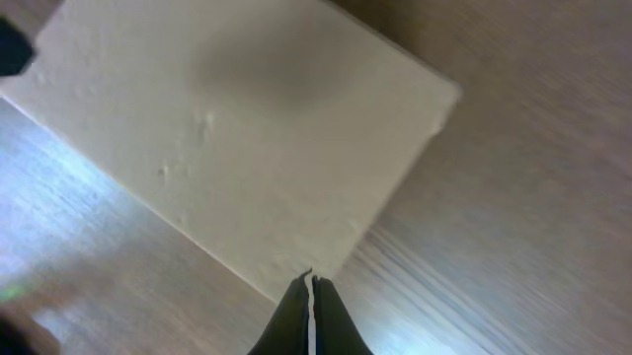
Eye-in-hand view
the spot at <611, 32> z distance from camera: 9.0 in.
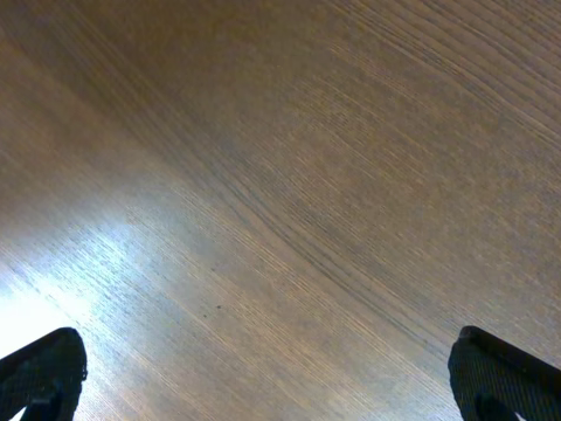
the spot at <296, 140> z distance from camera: 11.4 in.
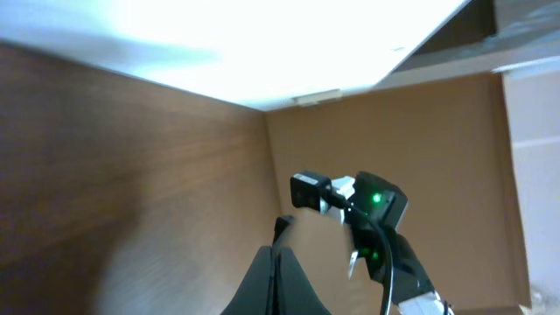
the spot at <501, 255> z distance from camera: 36.3 in.
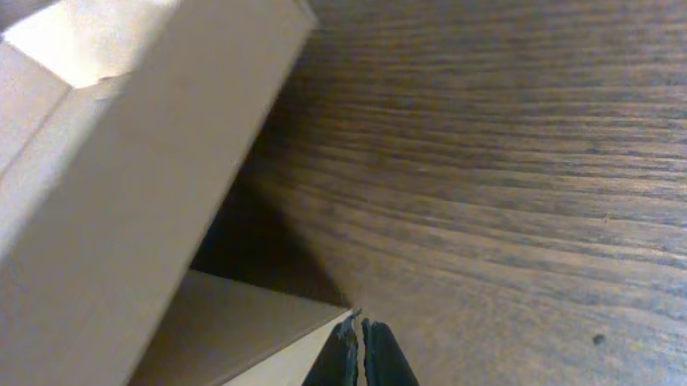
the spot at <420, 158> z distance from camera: 5.6 in.
